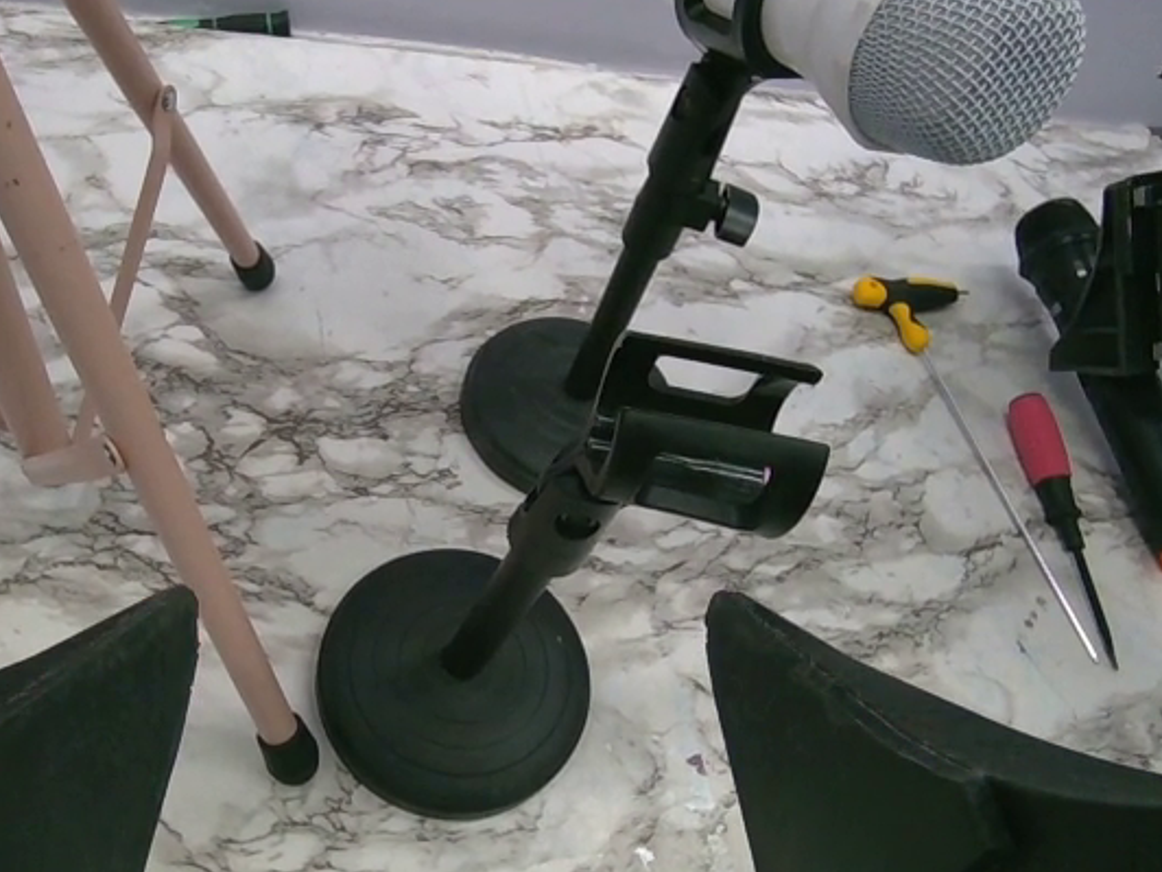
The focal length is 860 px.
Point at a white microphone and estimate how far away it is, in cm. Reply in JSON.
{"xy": [942, 64], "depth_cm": 18.7}
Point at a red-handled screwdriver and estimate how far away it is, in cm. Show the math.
Pixel: (1038, 442)
Edge pixels: (1023, 397), (1112, 664)
Span in pixels = √((1112 - 1023)² + (664 - 397)²) = 281 px
Actual span ≈ 15.7 cm
Distance = focal length × actual span / span in pixels = 860 × 15.7 / 281 = 48.0 cm
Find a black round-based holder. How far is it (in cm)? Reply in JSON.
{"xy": [451, 661], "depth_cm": 33.1}
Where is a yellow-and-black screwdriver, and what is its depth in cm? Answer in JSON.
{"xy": [907, 296], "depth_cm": 53.3}
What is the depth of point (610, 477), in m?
0.187
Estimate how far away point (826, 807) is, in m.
0.098
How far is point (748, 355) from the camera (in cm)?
19.3
